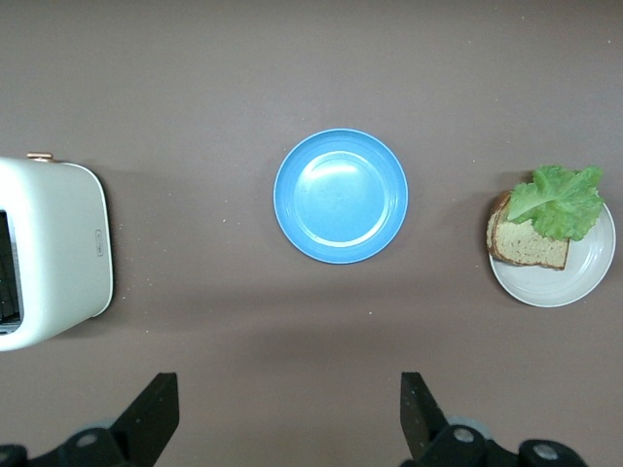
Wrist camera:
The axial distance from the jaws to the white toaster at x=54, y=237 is 0.279 m.
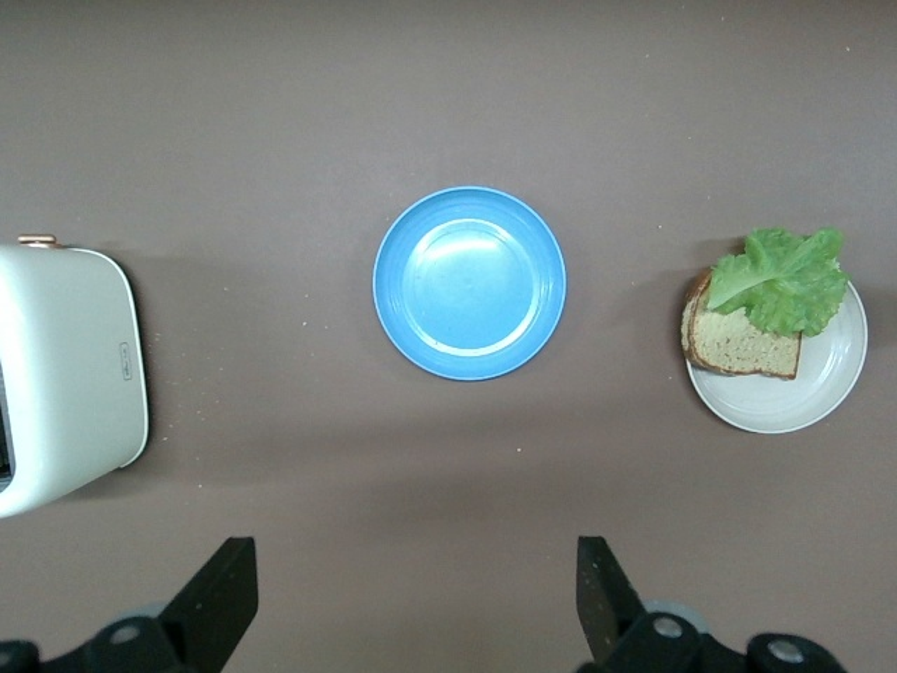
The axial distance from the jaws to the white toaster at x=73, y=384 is 0.294 m.
